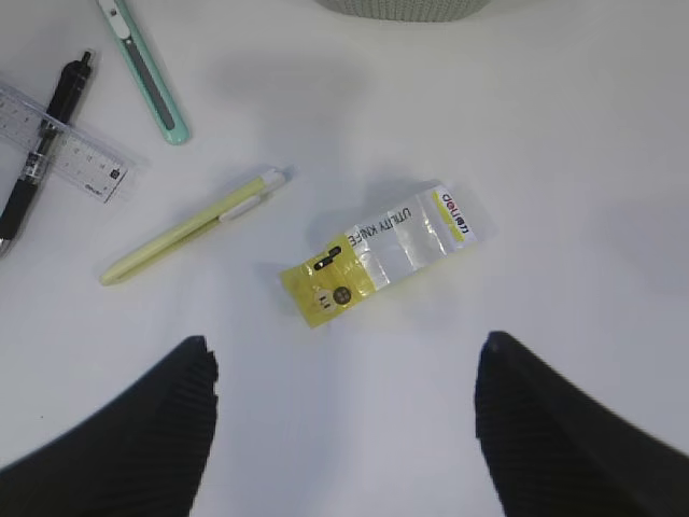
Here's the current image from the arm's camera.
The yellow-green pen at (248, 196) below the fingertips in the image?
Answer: no
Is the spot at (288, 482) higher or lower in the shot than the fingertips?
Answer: lower
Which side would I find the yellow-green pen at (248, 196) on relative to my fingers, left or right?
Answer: left
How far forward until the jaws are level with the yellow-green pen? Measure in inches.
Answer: 8.2 in
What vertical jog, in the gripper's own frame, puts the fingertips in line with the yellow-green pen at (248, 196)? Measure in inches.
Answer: down 1.5 in
